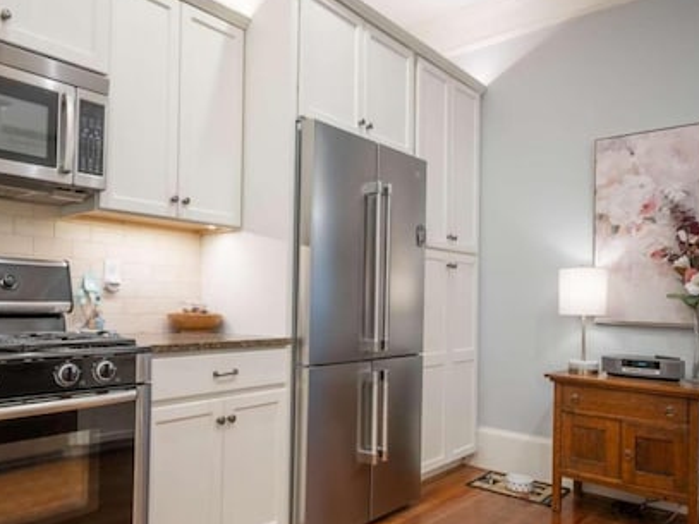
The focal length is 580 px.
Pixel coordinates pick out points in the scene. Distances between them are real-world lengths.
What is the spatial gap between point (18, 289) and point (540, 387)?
3024 mm

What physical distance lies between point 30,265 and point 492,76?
3188mm

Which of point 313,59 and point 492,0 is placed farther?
point 492,0

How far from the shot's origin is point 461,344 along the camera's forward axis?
148 inches

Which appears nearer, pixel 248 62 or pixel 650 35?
pixel 248 62

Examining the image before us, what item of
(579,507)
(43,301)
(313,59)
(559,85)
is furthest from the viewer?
(559,85)

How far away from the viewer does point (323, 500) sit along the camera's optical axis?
2.51m

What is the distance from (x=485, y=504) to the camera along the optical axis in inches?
125

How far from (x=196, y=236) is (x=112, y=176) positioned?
668 mm

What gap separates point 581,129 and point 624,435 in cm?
183

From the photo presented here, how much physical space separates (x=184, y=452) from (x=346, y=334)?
92 cm

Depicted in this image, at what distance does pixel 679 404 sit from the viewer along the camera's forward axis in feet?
9.34

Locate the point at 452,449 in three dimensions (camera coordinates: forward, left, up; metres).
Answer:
(3.64, -0.64, -1.18)

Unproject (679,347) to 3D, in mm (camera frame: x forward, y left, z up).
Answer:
(3283, -1791, -475)

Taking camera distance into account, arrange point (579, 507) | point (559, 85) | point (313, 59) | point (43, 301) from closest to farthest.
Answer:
point (43, 301), point (313, 59), point (579, 507), point (559, 85)

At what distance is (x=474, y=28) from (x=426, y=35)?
35 centimetres

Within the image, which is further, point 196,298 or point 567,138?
point 567,138

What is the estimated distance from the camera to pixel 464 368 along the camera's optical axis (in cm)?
379

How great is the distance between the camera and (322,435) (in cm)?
251

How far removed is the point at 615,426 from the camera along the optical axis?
301cm

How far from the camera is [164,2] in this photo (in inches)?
93.4

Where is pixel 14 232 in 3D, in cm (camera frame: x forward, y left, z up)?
(214, 128, 11)

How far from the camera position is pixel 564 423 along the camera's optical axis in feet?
10.4
